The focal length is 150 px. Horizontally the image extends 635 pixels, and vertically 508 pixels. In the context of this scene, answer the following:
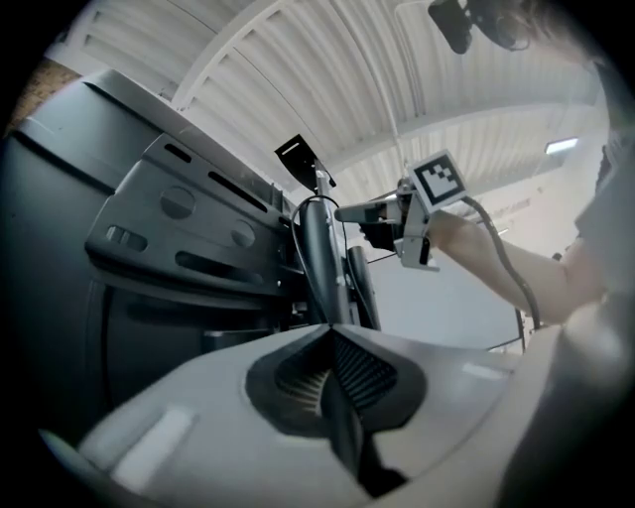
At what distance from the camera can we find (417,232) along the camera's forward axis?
175 millimetres

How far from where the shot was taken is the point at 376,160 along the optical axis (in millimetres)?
1600

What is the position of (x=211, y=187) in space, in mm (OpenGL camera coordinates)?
(-105, 63, -116)

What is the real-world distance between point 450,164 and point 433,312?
3.624 feet

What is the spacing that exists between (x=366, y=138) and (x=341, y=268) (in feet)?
5.683

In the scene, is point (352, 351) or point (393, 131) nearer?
point (352, 351)

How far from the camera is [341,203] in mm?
2326

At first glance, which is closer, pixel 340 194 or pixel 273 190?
pixel 273 190

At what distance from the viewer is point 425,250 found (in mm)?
191

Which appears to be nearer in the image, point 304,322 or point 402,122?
point 304,322

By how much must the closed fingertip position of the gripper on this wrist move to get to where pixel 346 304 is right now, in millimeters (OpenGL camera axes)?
(22, -9, -67)

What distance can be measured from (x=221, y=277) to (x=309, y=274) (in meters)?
0.095

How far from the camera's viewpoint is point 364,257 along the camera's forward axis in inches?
15.28

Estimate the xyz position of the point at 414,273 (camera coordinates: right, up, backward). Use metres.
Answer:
(0.701, -0.153, -1.035)

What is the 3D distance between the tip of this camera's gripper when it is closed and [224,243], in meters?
0.111

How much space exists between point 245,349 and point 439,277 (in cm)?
122.9

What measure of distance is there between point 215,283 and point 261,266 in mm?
51

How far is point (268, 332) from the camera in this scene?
171mm

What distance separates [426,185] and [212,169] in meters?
0.235

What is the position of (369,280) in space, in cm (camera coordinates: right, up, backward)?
(11.9, -6.8, -36.3)

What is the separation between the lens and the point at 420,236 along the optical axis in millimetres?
179

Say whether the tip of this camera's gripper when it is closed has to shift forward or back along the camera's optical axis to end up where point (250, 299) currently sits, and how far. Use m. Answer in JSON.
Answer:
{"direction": "forward", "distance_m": 0.026}

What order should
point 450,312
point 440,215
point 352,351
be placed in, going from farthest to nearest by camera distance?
point 450,312 → point 440,215 → point 352,351

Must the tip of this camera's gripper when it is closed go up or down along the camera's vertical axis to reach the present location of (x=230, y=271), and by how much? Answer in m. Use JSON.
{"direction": "up", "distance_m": 0.038}

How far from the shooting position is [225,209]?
0.125 metres

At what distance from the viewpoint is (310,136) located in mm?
1278

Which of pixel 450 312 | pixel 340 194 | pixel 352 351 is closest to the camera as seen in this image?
pixel 352 351
